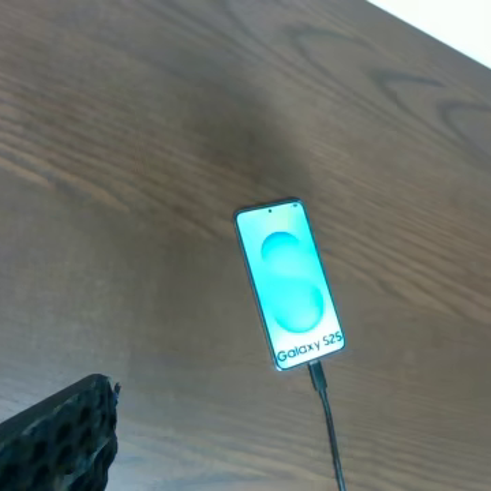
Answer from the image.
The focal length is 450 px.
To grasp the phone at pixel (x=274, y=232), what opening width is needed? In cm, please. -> Approximately 6.6 centimeters
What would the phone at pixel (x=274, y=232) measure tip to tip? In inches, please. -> Approximately 5.7 inches
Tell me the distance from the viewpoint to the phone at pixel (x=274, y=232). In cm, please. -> Approximately 40.6 centimeters
